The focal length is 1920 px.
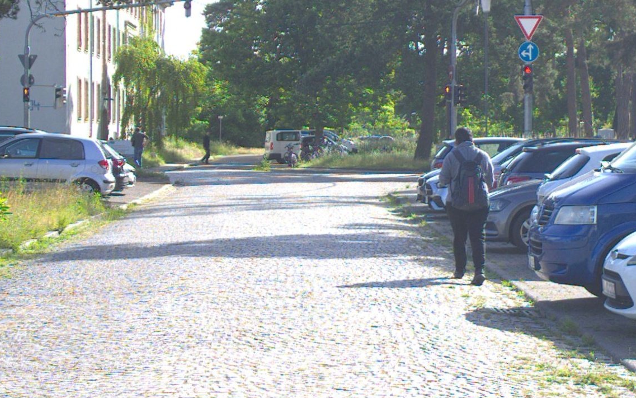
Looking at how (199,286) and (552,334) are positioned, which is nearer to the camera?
(552,334)

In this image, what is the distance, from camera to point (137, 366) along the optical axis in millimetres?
12692

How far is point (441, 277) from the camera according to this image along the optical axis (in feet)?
67.7

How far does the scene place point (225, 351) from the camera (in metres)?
13.6

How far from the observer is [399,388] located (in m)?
11.7

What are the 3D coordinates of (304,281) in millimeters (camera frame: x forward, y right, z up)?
(19716, -136, -846)

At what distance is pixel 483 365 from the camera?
13320mm

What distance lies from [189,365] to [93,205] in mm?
21355

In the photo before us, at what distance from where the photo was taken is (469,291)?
63.7ft

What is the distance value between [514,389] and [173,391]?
216cm

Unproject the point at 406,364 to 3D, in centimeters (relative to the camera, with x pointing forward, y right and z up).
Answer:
(1321, 61, -113)

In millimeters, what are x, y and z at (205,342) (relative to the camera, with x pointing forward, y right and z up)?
(14205, -832, -1051)

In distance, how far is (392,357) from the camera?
1361 centimetres

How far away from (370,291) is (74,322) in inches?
158

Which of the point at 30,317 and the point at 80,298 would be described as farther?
the point at 80,298

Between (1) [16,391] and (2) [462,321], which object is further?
(2) [462,321]

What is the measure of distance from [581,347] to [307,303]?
134 inches

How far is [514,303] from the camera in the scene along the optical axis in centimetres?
1873

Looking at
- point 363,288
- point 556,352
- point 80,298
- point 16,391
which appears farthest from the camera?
point 363,288

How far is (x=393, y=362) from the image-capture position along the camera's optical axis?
1342 centimetres

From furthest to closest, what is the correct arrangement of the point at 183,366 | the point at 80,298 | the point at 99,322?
the point at 80,298 → the point at 99,322 → the point at 183,366

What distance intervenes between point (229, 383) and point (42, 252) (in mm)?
13992

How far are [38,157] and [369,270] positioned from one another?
1982 cm
